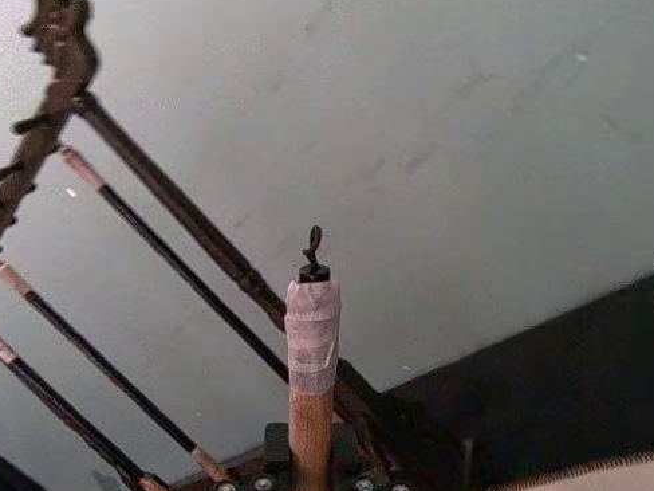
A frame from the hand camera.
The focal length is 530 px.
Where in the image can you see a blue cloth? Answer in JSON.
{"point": null}
Where in the image do you see a handle, and how far from the camera (in centimeters)? Answer in JSON.
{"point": [311, 417], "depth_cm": 14.0}
